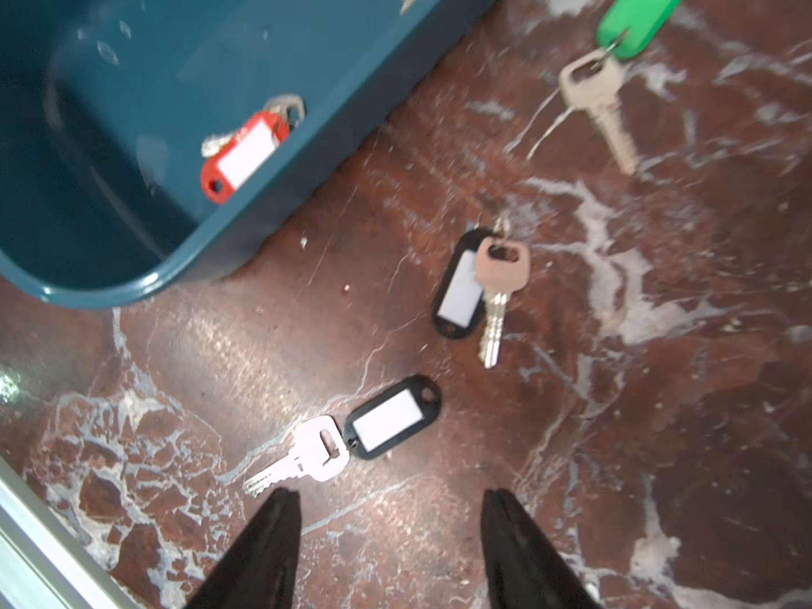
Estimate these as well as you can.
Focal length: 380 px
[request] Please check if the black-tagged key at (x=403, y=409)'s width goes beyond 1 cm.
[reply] Yes.
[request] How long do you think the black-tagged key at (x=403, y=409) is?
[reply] 4.7 cm.
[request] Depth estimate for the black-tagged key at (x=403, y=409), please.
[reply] 17.3 cm.
